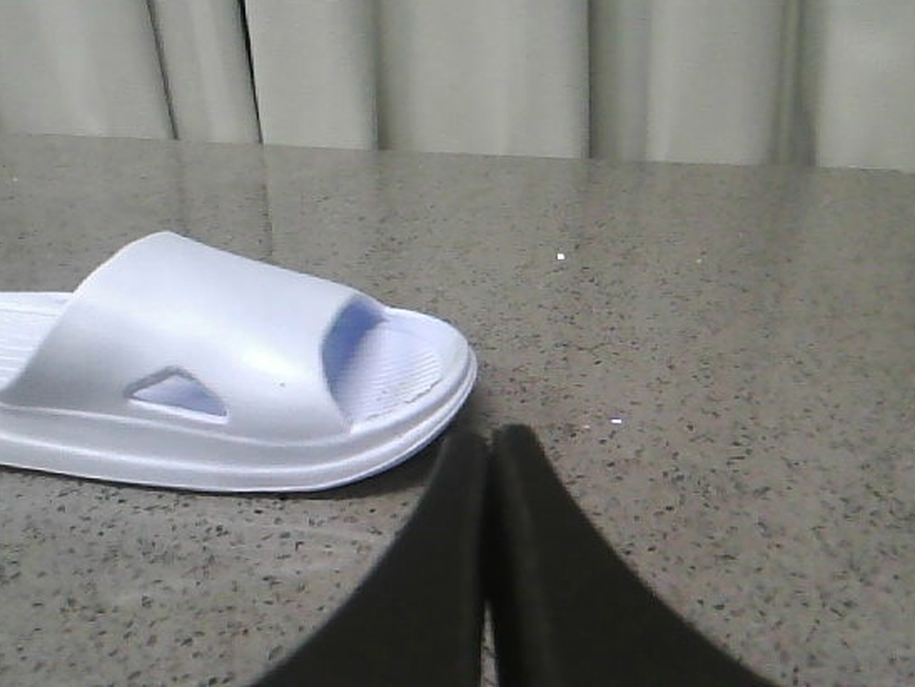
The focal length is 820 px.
i need the depth for the slipper seen at <194, 368>
(1) 25.0 centimetres
(2) 41.1 centimetres
(3) 15.2 centimetres
Answer: 1
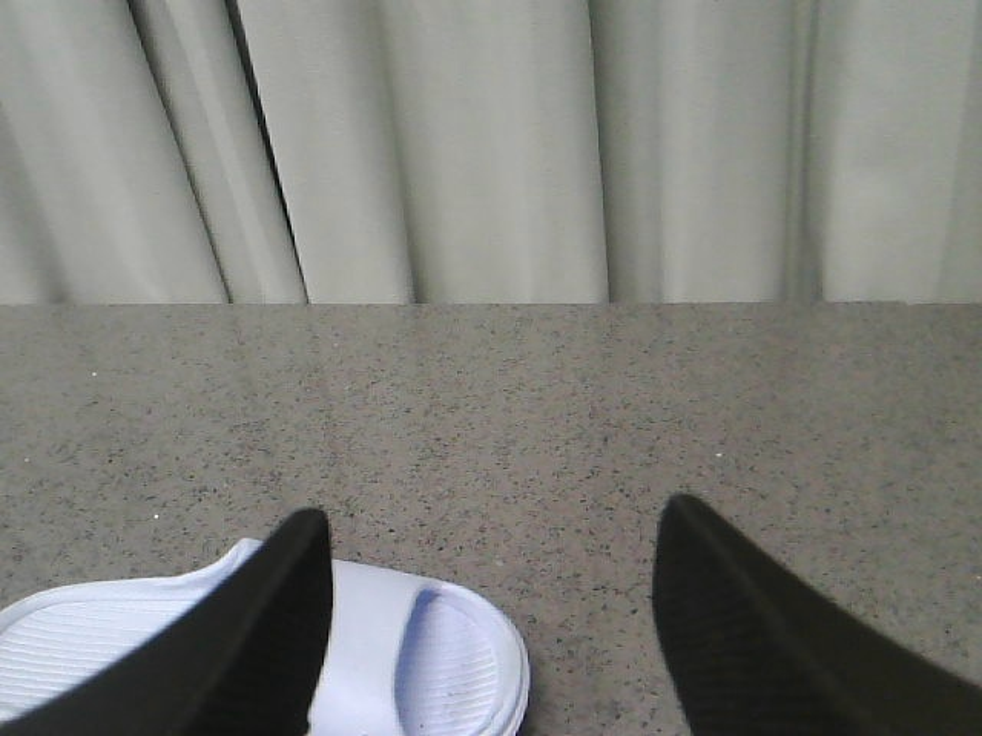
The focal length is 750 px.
i need the depth for the slipper seen at <424, 660>
(1) 15.6 centimetres
(2) 30.9 centimetres
(3) 11.1 centimetres
(4) 22.0 centimetres
Answer: 2
